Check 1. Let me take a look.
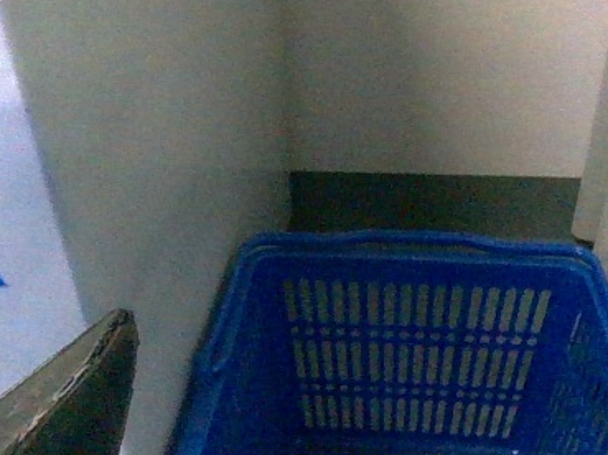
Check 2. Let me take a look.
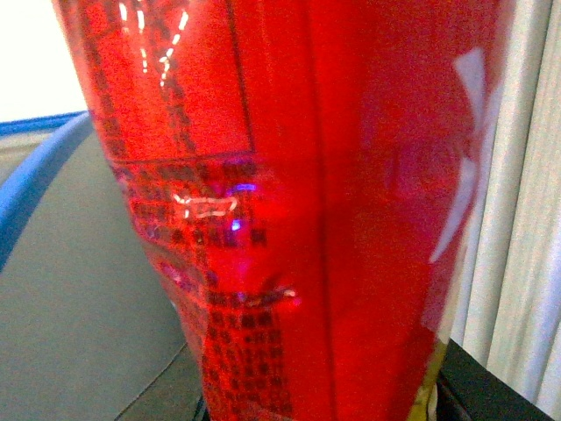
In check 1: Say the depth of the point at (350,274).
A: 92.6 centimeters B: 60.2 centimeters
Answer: B
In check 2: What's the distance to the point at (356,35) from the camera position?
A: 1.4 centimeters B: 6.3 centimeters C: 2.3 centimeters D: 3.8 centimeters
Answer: B
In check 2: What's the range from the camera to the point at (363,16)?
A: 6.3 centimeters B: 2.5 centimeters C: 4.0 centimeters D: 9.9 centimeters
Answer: A
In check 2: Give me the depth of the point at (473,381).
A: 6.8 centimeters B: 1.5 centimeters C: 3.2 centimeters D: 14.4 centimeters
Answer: A
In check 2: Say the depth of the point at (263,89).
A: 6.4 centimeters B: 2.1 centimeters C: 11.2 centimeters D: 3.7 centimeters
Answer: A
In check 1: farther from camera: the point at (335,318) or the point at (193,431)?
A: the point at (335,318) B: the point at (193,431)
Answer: A
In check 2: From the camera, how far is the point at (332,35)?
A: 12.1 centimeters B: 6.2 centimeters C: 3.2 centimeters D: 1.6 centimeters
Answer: B
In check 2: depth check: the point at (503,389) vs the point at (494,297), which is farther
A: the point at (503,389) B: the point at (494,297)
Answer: B
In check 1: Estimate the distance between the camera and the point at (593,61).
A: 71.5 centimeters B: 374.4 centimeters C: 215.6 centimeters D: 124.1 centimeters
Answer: A
